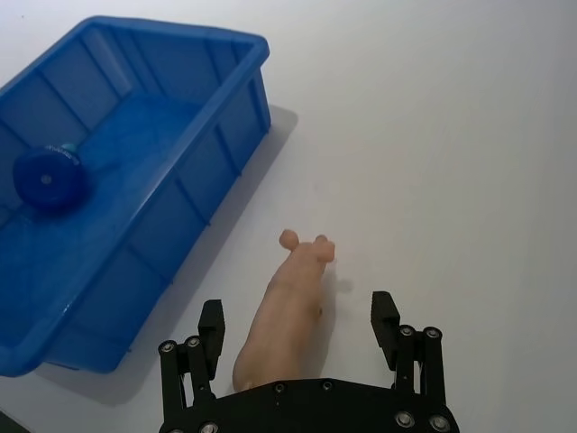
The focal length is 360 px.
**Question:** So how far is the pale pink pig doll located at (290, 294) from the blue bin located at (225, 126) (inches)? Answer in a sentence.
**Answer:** The 3D distance between the pale pink pig doll located at (290, 294) and the blue bin located at (225, 126) comes to 4.9 inches.

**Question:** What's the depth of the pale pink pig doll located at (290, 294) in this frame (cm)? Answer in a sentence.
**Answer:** The pale pink pig doll located at (290, 294) lies at roughly 16.9 centimetres from the camera.

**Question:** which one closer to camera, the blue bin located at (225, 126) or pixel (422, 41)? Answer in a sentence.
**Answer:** Between the blue bin located at (225, 126) and pixel (422, 41), the one more in the foreground is the blue bin located at (225, 126).

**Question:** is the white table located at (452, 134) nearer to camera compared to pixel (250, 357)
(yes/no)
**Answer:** no

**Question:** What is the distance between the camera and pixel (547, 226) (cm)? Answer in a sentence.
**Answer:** Along the camera's viewing axis, pixel (547, 226) is 21.9 centimetres out.

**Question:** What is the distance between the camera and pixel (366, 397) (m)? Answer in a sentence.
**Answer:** Pixel (366, 397) appears at a camera distance of 0.105 metres.

